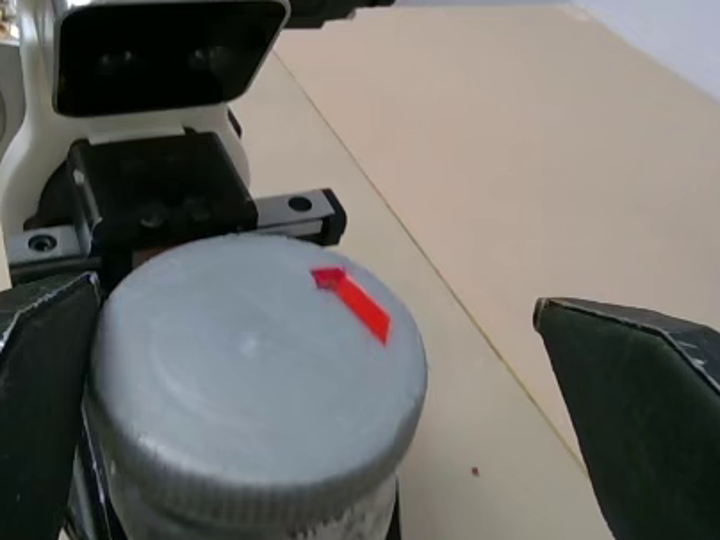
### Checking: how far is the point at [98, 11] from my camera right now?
104 mm

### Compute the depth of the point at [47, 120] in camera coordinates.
143 mm

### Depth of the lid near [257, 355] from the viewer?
95 mm

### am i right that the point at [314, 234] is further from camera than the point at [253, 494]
yes

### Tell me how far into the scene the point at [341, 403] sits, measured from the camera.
92 mm

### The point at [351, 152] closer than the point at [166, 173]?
no

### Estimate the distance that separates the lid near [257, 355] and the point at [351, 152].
397 mm

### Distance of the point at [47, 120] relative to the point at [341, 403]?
95 mm

